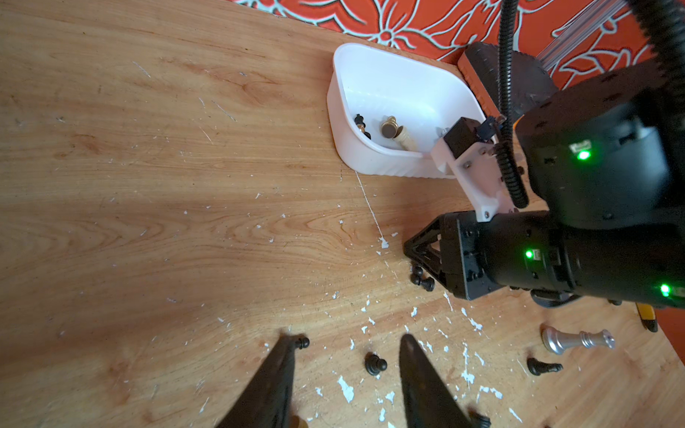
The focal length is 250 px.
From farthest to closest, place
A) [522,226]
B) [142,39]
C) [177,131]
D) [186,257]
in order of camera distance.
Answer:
[142,39]
[177,131]
[186,257]
[522,226]

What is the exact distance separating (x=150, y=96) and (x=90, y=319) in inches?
7.86

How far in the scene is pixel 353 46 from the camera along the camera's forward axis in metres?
0.313

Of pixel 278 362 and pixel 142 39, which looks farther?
pixel 142 39

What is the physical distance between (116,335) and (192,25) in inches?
13.14

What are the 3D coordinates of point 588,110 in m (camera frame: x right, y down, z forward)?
(0.121, -0.048, 0.120)

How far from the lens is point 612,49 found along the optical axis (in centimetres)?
54.0

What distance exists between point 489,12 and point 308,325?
655 millimetres

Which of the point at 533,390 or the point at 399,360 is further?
the point at 533,390

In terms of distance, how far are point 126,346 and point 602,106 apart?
31.3 centimetres

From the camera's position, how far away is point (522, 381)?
295mm

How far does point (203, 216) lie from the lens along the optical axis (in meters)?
0.232

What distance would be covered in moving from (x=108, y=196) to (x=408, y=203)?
31.1cm

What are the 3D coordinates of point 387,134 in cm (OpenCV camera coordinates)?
(6.5, -10.9, 35.8)

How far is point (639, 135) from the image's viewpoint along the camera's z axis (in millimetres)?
107

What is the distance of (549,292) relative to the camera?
0.184 meters

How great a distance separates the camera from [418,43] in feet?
1.722

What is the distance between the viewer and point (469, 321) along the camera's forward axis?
300mm

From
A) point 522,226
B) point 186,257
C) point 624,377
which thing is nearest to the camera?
point 522,226

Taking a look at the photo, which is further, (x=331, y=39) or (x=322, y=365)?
(x=331, y=39)

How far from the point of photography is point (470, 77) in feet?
1.733

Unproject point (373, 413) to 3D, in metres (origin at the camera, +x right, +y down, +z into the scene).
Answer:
(0.027, 0.163, 0.223)

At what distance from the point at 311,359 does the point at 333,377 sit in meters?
0.025
